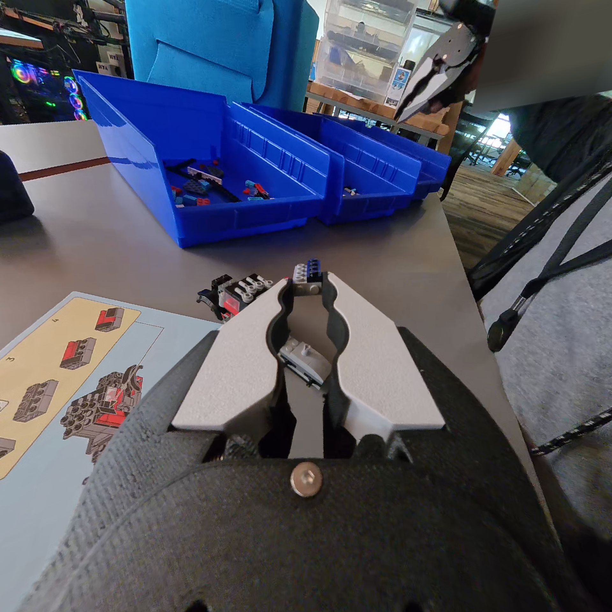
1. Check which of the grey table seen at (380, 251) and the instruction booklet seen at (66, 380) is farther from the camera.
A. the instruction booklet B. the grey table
B
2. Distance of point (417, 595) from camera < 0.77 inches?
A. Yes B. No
B
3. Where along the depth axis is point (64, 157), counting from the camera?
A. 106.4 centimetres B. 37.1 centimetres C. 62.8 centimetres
B
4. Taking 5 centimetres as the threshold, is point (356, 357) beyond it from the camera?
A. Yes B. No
A
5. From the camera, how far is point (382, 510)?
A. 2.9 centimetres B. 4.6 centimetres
B
